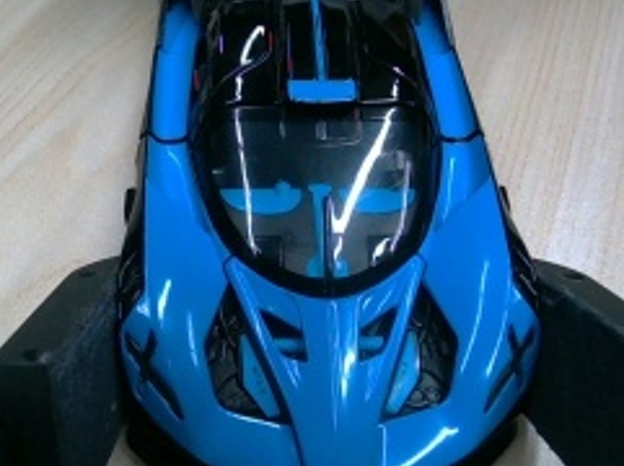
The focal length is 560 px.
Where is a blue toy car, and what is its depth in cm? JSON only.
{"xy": [327, 283], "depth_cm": 7.9}
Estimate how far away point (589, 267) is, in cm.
11.8
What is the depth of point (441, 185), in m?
0.088
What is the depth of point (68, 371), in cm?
6.6
